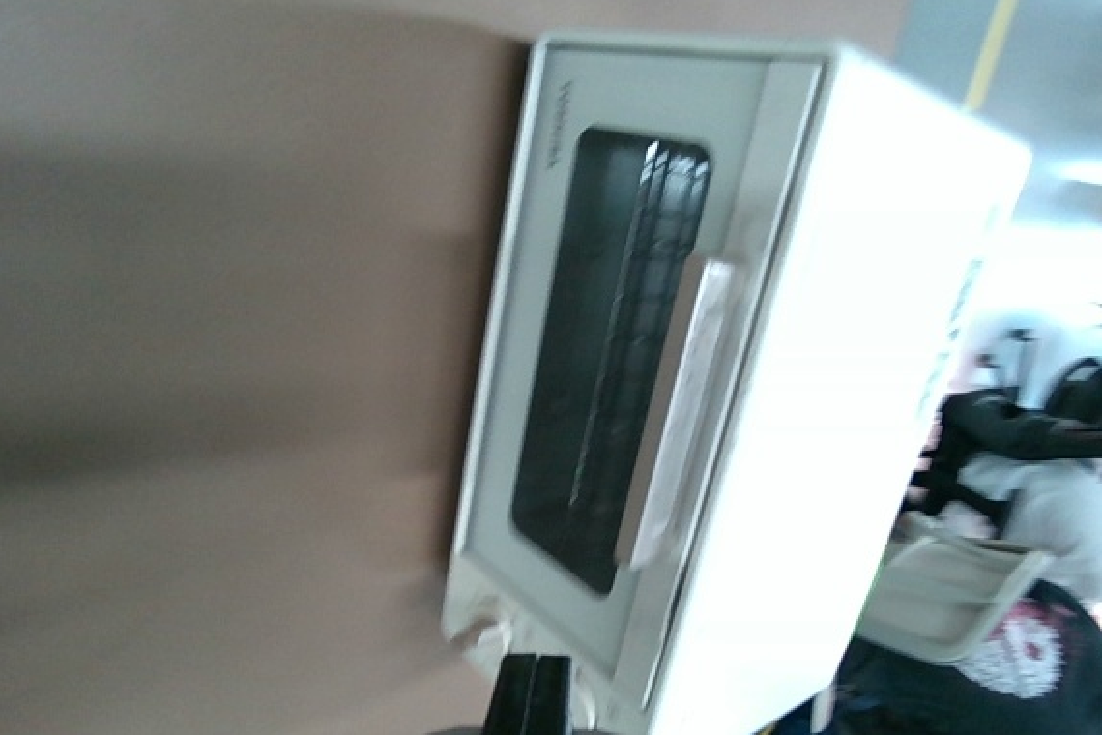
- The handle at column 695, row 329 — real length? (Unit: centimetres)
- My estimate is 13.1cm.
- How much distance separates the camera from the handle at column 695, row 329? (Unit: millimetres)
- Looks like 289mm.
